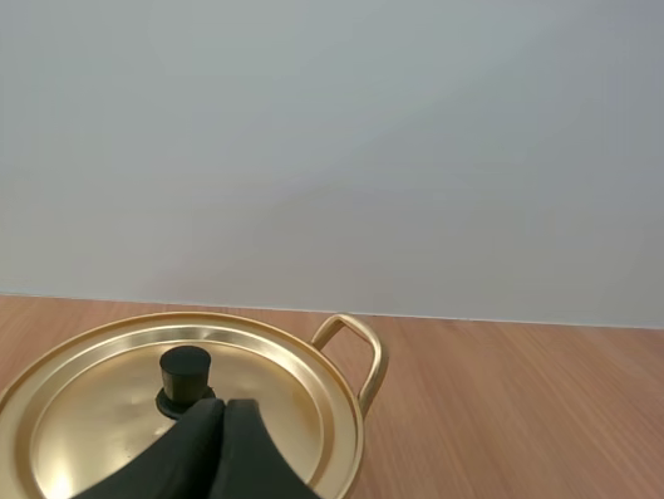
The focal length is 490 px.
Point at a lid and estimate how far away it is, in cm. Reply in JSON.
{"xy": [80, 412], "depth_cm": 21.3}
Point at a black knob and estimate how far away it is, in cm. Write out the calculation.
Pixel: (185, 365)
Endpoints: (162, 382), (207, 382)
Size in the image = 207 - 162 = 45 px
Physical size: about 1.9 cm
Depth = focal length * physical size / size in the image = 490 * 1.9 / 45 = 20.7 cm
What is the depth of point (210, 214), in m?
0.403
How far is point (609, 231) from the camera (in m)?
0.422
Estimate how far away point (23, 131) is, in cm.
36.4
